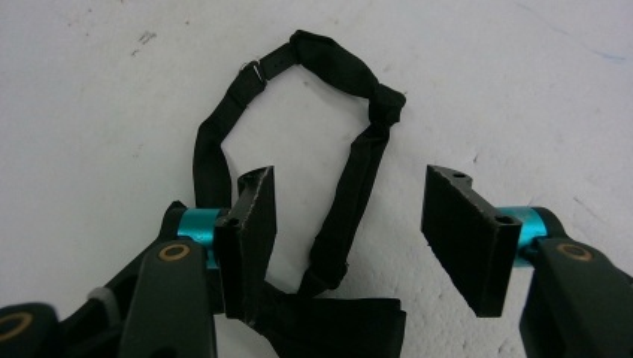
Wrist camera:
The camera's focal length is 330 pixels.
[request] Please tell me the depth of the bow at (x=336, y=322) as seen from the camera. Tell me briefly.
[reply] Around 10.8 cm.
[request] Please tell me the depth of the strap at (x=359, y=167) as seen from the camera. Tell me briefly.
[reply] Around 13.3 cm.
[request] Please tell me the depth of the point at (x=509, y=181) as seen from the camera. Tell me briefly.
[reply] Around 13.8 cm.
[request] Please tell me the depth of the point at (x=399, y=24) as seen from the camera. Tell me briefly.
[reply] Around 15.6 cm.
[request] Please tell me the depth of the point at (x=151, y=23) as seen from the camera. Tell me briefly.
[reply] Around 15.9 cm.
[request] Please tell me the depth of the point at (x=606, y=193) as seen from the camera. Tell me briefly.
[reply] Around 13.6 cm.
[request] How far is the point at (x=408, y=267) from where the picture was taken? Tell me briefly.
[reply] 13.0 cm or so.
